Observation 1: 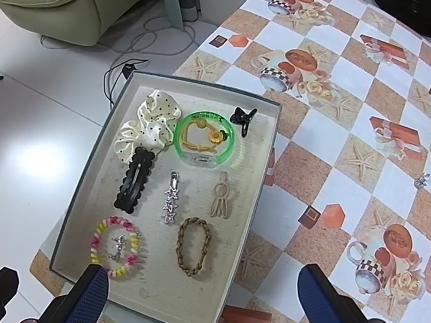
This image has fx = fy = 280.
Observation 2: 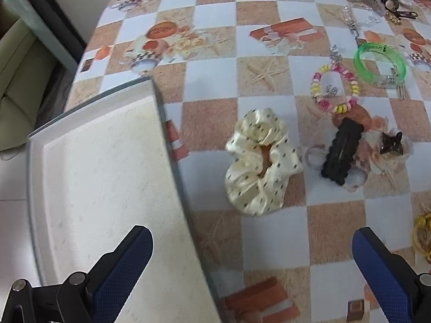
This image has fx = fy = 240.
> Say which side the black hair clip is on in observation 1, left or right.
left
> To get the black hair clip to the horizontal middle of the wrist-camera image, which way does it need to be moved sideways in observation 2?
left
